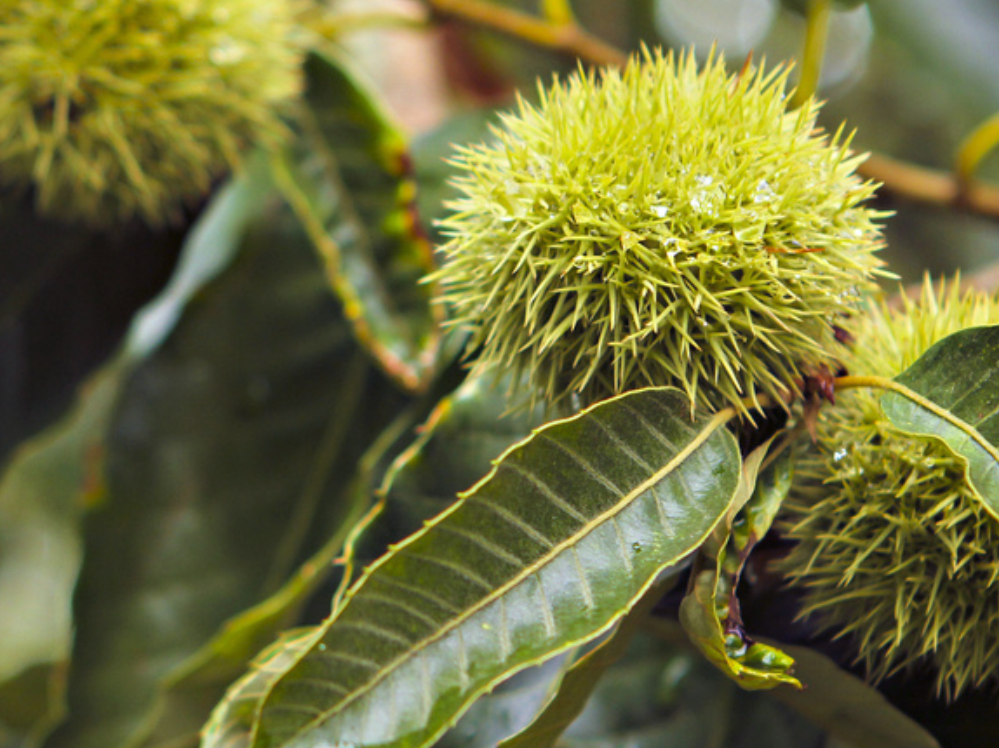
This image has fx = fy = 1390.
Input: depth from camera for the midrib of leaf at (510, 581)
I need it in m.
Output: About 0.191 m from the camera.
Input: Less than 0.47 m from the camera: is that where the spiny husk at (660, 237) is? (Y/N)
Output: Y.
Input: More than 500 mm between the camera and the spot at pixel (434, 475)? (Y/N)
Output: N.
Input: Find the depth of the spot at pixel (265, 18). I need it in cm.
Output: Roughly 27.7 cm.
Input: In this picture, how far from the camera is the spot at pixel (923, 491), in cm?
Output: Estimated at 20.2 cm.
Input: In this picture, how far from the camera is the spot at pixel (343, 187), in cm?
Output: Roughly 27.7 cm.
